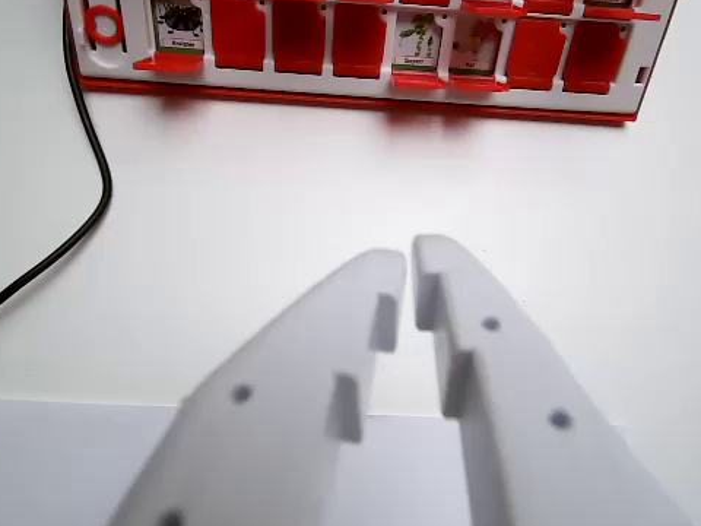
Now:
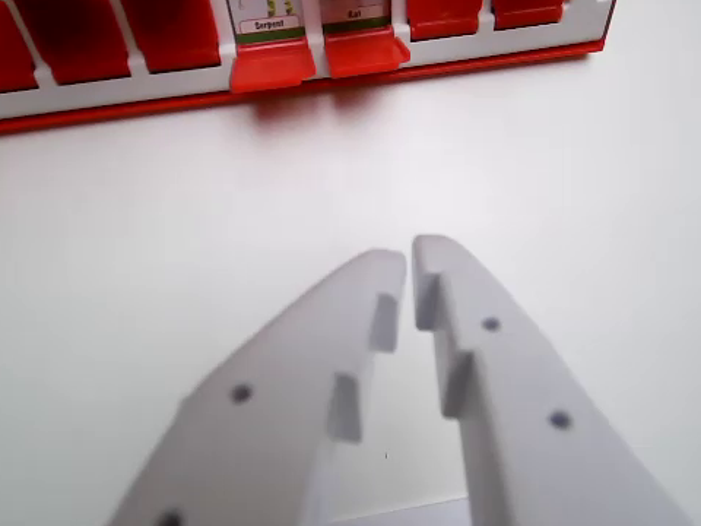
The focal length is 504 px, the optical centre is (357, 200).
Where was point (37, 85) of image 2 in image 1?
[262, 69]
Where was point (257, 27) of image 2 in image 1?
[406, 61]
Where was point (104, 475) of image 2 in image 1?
[241, 331]
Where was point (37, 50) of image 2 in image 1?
[271, 46]
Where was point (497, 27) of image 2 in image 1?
[564, 89]
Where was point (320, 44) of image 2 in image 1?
[446, 77]
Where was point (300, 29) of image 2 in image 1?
[433, 67]
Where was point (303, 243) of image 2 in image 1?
[408, 205]
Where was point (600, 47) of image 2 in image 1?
[634, 118]
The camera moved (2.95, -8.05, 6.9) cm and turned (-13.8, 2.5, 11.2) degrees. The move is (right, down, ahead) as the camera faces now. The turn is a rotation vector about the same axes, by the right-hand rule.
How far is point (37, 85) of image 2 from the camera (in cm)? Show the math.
Same point in image 1: (262, 69)
Lens distortion: small
Corrected for the turn = (262, 69) rotated by (13.8, -2.5, -11.2) degrees = (190, -47)
Shift in x = 190 - 37 = 153 px
Pixels from centre = 190 - 357 = -167 px
Depth = (focal length * move right - pixels from centre * move ahead) / shift = (504 * 2.95 - (-167) * 6.9) / 153 = (1486.8 - (-1152.3)) / 153 = 2639.1 / 153 = 17.2 cm
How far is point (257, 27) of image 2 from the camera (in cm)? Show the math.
Same point in image 1: (406, 61)
Lens distortion: small
Corrected for the turn = (406, 61) rotated by (13.8, -2.5, -11.2) degrees = (344, -86)
Shift in y = -86 - 27 = -113 px
Pixels from centre = -86 - 200 = -286 px
Depth = (focal length * move down - pixels from centre * move ahead) / shift = (504 * (-8.05) - (-286) * 6.9) / (-113) = (-4057.2 - (-1973.4)) / (-113) = -2083.8 / (-113) = 18.4 cm
